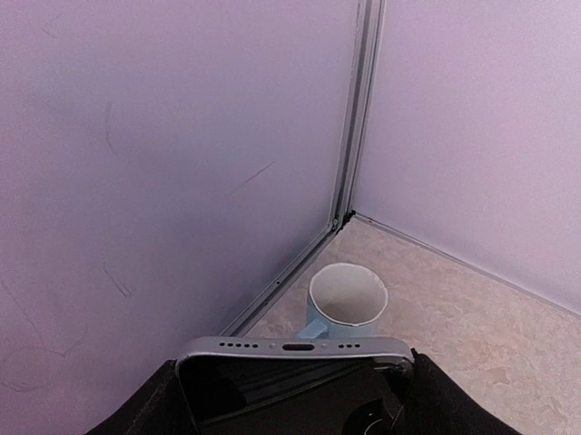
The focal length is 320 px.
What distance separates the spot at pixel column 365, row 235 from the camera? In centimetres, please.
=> 56.5 cm
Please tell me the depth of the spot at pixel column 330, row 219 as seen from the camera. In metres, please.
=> 0.613 m
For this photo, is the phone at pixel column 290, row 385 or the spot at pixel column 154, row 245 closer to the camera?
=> the phone at pixel column 290, row 385
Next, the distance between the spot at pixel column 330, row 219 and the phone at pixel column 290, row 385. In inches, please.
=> 21.4 in
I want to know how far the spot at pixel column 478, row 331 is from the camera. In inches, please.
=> 15.8 in
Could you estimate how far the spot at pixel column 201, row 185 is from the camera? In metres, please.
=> 0.294 m
